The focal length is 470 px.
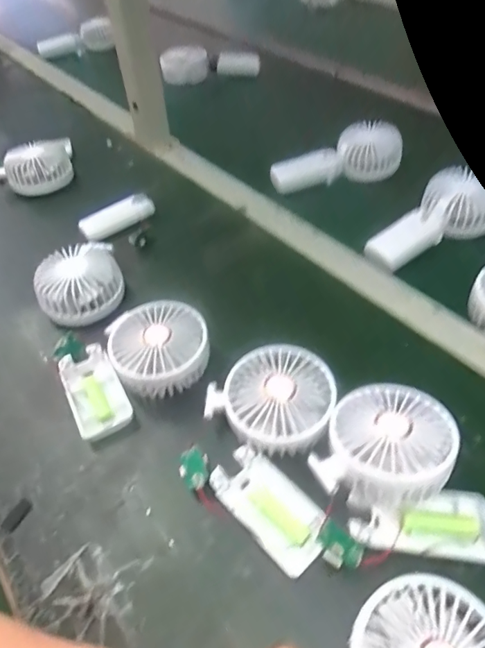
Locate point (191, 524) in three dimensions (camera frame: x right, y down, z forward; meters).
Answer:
(-0.038, 0.148, 0.350)

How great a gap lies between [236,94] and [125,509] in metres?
0.816

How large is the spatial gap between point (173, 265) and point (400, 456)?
35.5 cm

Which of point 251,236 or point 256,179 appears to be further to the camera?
point 256,179

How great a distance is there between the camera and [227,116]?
94.6 cm

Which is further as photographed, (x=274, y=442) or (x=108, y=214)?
(x=108, y=214)

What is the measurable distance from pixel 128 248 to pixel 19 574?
0.348m

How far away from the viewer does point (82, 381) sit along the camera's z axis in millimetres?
437

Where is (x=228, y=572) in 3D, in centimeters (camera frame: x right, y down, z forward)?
(-1.0, 17.2, 32.9)

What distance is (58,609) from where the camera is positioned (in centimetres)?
32.0

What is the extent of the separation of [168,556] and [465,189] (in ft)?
1.636

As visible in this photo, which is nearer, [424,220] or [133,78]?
[424,220]

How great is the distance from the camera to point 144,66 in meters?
0.623

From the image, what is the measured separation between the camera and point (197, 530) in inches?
13.69

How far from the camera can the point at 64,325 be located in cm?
48.9

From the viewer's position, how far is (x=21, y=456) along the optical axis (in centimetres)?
39.8

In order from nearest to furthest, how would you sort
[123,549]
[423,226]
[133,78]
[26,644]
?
[26,644], [123,549], [423,226], [133,78]

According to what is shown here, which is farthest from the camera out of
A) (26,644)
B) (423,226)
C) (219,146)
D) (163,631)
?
(219,146)

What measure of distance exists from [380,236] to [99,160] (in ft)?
1.591

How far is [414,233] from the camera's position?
0.538m

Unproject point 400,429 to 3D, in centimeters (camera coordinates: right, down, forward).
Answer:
(11.2, 7.4, 33.5)

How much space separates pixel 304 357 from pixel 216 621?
199 millimetres

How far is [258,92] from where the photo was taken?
36.40 inches
